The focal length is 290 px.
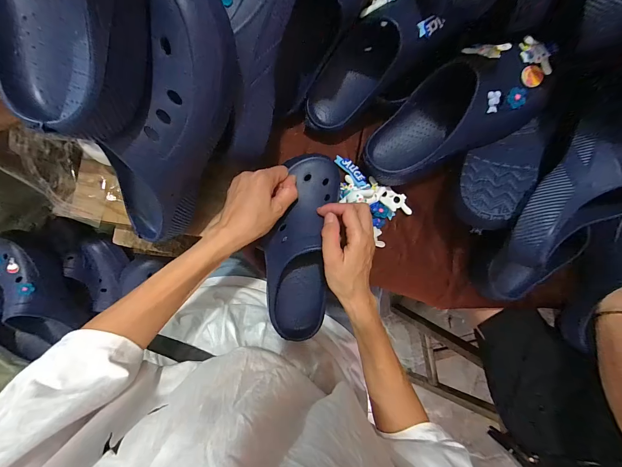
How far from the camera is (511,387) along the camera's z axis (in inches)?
22.55

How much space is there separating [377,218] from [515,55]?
0.920 feet

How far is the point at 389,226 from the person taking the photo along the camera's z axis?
1.574 feet

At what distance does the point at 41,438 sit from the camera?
0.200 m

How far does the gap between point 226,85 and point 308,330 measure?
329 millimetres

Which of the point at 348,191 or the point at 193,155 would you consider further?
the point at 348,191

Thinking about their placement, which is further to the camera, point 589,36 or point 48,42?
point 589,36

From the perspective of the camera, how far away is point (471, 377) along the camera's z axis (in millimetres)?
1198

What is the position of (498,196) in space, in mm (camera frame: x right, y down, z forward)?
(249, -48, 384)

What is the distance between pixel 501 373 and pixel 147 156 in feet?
2.378

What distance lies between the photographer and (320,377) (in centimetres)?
43.9

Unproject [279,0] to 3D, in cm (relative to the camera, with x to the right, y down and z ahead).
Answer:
(-3.0, -22.0, 27.4)

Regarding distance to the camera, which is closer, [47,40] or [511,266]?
[47,40]

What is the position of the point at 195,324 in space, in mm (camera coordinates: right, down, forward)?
(-185, 147, 467)

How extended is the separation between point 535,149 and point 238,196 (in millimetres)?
415

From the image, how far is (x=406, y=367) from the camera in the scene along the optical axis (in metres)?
1.208

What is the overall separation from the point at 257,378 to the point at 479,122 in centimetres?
41.7

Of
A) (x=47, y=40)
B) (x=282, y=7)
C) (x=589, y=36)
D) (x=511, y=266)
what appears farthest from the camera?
(x=511, y=266)

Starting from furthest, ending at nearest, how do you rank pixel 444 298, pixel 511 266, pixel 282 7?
pixel 444 298 > pixel 511 266 > pixel 282 7

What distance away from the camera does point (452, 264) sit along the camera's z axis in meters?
0.496

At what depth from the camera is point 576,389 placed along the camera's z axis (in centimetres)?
48.8

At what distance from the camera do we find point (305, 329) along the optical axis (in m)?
0.427

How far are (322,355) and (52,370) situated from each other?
0.345 metres
